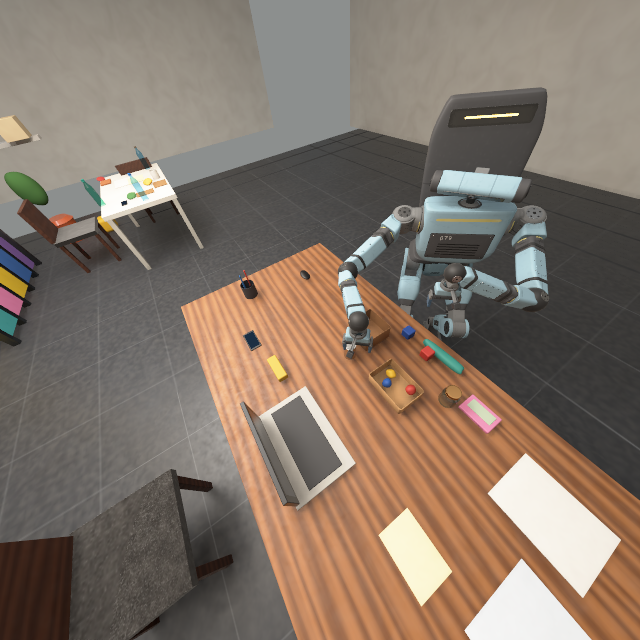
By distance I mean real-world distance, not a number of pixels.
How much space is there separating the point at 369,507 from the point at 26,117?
8.814m

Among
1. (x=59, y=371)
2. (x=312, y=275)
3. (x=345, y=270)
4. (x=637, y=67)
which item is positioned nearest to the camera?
(x=345, y=270)

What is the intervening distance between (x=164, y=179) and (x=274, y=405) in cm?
354.1

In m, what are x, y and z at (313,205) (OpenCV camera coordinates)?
(-0.106, -1.863, 3.836)

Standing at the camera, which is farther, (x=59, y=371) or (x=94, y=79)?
(x=94, y=79)

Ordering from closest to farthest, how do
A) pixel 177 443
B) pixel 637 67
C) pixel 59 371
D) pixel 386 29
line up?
1. pixel 177 443
2. pixel 59 371
3. pixel 637 67
4. pixel 386 29

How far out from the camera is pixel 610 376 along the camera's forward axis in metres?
1.726

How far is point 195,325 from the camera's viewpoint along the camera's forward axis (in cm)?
144.2

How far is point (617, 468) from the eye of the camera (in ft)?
4.584

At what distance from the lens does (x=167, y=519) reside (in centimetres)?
107.7

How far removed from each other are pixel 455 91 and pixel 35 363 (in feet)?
23.249

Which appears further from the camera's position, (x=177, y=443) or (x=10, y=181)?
(x=10, y=181)

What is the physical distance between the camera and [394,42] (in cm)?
459.3

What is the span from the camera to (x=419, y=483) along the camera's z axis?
33.57 inches

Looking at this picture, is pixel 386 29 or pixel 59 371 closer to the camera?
pixel 59 371

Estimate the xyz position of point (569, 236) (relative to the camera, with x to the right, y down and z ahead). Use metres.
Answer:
(2.899, -0.970, 2.740)

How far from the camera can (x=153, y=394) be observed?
78.65 inches

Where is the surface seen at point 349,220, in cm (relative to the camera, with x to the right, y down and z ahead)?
(43.0, -145.0, 343.7)

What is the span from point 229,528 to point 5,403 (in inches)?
94.41

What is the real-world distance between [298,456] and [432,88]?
20.979ft

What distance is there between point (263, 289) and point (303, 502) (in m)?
1.179

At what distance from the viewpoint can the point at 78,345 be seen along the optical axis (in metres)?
2.430

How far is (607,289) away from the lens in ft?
7.269
